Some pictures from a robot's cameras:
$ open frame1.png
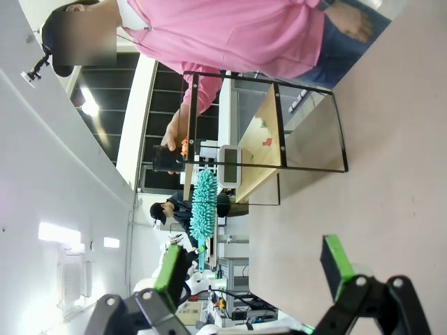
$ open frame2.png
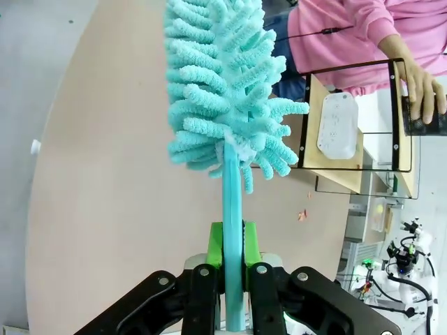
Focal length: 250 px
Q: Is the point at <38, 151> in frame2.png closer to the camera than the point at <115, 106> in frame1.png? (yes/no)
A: yes
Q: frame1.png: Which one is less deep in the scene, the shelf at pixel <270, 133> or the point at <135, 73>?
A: the shelf at pixel <270, 133>
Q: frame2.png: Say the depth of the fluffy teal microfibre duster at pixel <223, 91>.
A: 0.13 metres
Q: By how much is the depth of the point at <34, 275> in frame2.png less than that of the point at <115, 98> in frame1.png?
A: 4.70 metres
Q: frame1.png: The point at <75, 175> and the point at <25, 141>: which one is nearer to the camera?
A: the point at <25, 141>
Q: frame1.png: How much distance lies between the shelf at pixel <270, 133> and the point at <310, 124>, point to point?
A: 0.25 metres
